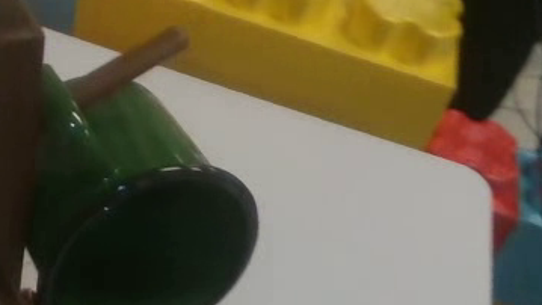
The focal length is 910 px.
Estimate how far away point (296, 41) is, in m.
1.058
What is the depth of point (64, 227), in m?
0.315
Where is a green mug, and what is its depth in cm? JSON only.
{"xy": [144, 230], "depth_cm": 38.4}
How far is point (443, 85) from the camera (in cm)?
104.8
